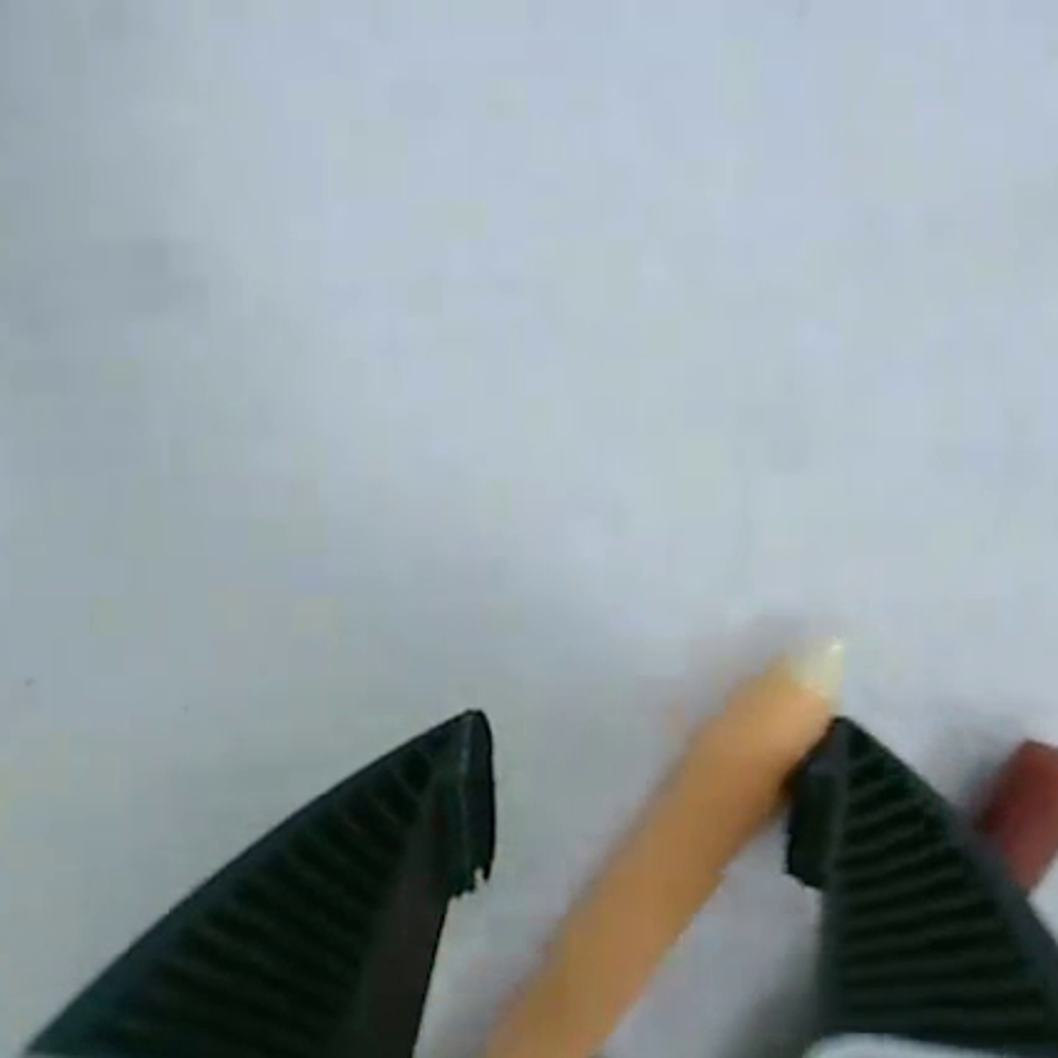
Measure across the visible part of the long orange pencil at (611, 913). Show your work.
Actual size ≈ 1.3 cm
Endpoints: (582, 892), (666, 953)
Apparent size = sqrt((666 - 582)^2 + (953 - 892)^2) = 104 px
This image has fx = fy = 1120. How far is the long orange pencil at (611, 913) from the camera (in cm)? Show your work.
Depth = focal length * actual size / apparent size = 1120 * 1.3 / 104 = 14.0 cm
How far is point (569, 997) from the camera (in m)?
0.144
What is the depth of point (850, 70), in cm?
12.2
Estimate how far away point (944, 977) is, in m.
0.091
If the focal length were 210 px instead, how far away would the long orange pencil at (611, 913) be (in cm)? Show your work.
Depth = focal length * actual size / apparent size = 210 * 1.3 / 104 = 2.6 cm
